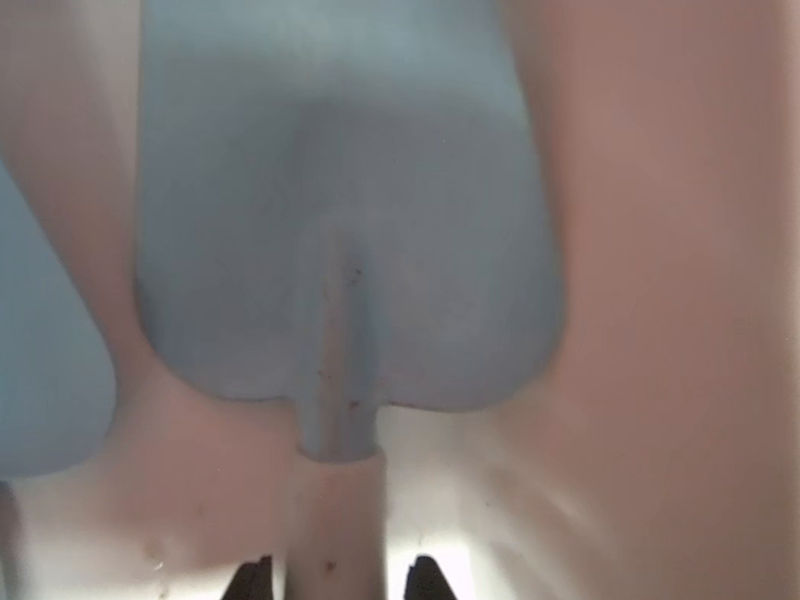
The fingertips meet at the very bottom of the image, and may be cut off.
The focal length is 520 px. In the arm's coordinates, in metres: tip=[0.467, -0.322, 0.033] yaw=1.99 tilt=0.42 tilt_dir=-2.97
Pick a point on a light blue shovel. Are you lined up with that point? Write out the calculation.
Light blue shovel: pixel (347, 155)
Spot straight below the gripper: (335, 576)
Gap right in the picture ≈ 0.003 m
Gap up in the picture ≈ 0.074 m
Picture right, in the arm's axes = (cos(yaw), sin(yaw)) = (cos(1.99), sin(1.99)) = (-0.407, 0.913)
Picture up, in the arm's axes = (-sin(yaw), cos(yaw)) = (-0.913, -0.407)
Move = gap right * picture right + gap up * picture up = 0.003 * (-0.407, 0.913) + 0.074 * (-0.913, -0.407) = (-0.069, -0.027) m
Goal = tip + move = (0.467, -0.322) + (-0.069, -0.027) = (0.398, -0.349) m
Length of the move = sqrt((-0.069)^2 + (-0.027)^2) = 0.074 m
Lined up (within 0.02 m)? 0.074 >= 0.02, so no
